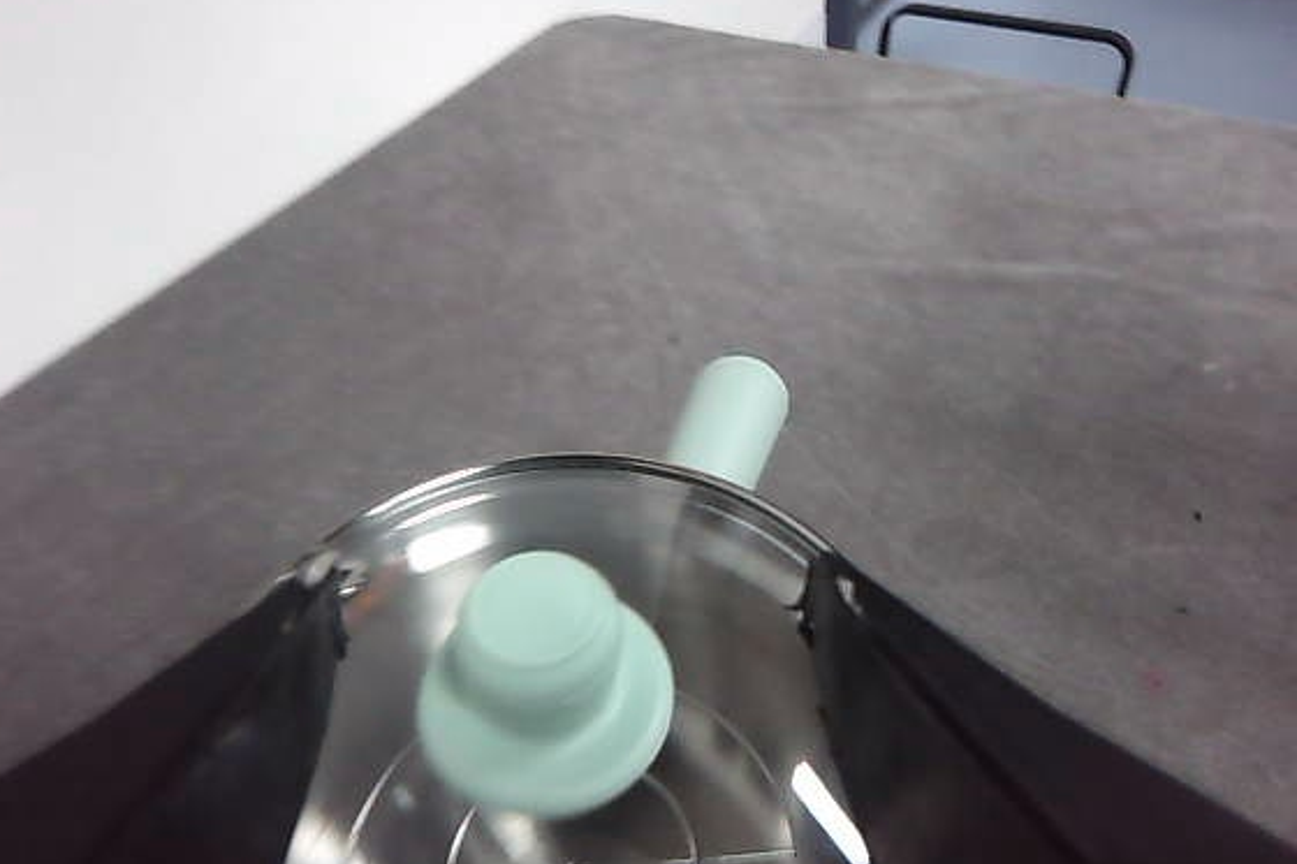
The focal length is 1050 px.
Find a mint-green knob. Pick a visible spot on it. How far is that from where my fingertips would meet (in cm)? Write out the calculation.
Where the fingertips would meet: pixel (581, 591), depth ≈ 12.3 cm
Mint-green knob: pixel (547, 686), depth ≈ 18.7 cm
Ahead = object depth − fingertip depth = 18.7 − 12.3 = 6.4 cm
Right of the fingertips ≈ -0.6 cm
Down from the fingertips ≈ 3.2 cm
Total distance = √(ahead² + right² + down²) = √(6.4² + (-0.6)² + 3.2²) = 7.2 cm
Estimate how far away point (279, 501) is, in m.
0.473
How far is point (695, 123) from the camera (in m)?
0.725
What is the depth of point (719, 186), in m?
0.659
